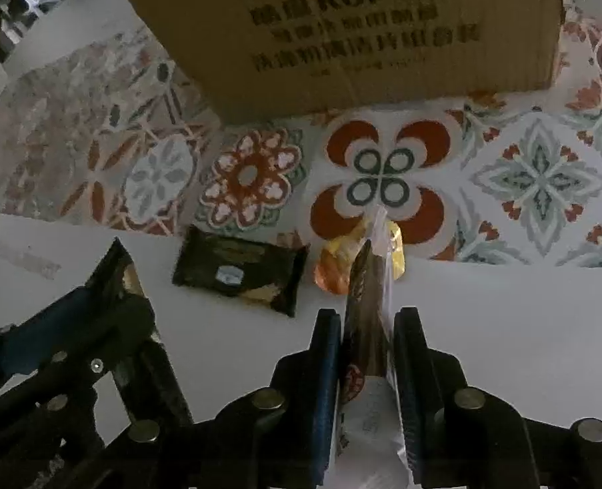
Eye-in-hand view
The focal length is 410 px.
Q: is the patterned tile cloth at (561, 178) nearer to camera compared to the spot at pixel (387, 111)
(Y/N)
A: Y
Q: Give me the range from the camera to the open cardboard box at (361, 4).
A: ~17.5 centimeters
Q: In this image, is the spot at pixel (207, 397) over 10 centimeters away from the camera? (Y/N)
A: Y
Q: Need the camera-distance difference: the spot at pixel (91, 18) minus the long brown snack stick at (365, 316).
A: ~48.3 centimeters
